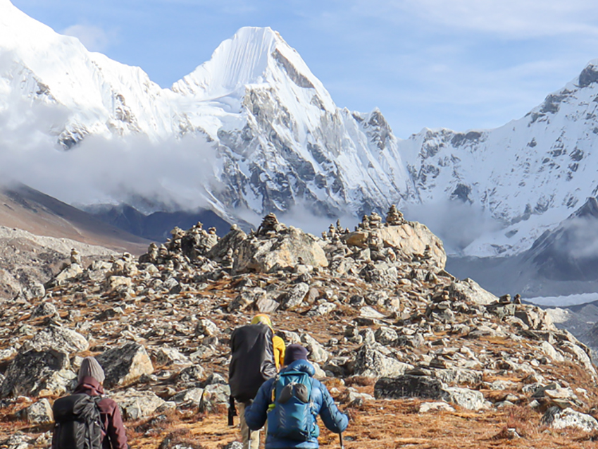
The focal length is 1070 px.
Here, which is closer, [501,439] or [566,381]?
[501,439]

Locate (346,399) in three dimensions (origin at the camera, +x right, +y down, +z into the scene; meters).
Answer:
(1.12, 4.10, 25.01)

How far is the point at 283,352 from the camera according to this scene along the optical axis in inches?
771

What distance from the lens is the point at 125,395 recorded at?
25.0 m

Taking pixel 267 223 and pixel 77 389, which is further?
pixel 267 223

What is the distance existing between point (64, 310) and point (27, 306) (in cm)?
406

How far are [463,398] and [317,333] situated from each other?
10991 mm

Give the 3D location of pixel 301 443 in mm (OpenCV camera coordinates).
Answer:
(41, 3139, 15343)

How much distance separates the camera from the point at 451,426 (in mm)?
22307

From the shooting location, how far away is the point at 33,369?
28806mm

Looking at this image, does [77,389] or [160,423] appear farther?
[160,423]

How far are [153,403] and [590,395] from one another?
1184cm

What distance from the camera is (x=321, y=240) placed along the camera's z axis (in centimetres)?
5819

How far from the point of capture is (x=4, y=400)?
27947 mm

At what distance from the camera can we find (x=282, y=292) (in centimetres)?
4119

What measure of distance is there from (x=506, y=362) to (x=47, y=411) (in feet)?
45.1

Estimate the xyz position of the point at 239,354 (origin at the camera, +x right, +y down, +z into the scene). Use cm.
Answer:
(-104, 229, 1888)

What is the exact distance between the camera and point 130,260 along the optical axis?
52.0 m

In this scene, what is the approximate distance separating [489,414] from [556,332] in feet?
62.2

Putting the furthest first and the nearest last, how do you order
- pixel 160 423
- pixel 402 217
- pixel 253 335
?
1. pixel 402 217
2. pixel 160 423
3. pixel 253 335

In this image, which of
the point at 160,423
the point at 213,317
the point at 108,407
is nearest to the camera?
the point at 108,407

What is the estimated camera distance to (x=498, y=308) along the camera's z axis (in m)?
44.5

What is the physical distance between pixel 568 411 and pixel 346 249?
31.8 metres
